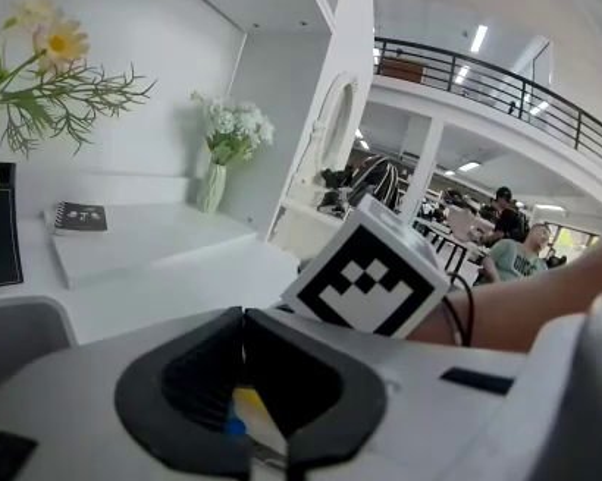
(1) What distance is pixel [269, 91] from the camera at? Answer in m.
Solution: Around 0.439 meters.
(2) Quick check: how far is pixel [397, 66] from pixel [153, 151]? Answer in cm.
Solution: I get 483.8 centimeters.
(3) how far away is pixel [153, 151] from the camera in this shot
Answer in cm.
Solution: That's 38.2 centimeters.
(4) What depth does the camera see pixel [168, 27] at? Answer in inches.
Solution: It's 10.0 inches away.
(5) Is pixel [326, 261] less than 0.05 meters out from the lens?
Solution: no
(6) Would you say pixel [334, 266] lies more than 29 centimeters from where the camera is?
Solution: no
